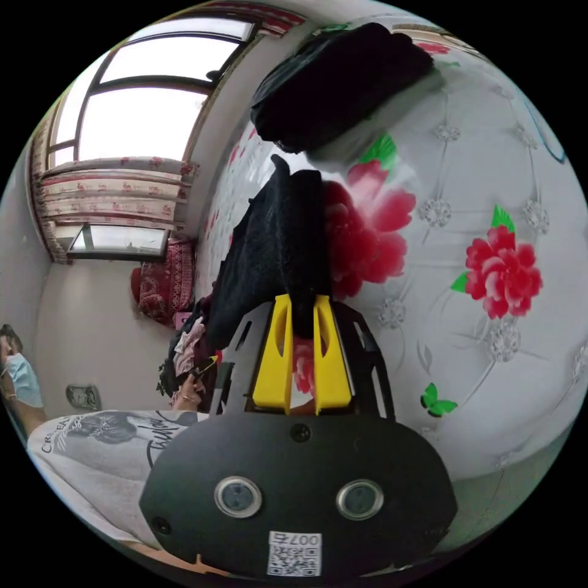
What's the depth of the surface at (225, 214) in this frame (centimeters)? 92.4 centimeters.
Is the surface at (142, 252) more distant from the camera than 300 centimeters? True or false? False.
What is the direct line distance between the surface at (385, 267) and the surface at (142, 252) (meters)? 2.628 meters.
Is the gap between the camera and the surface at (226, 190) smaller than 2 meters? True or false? True.
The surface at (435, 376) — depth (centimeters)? 13.9 centimeters.
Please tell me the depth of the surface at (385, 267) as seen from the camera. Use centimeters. 19.6 centimeters.
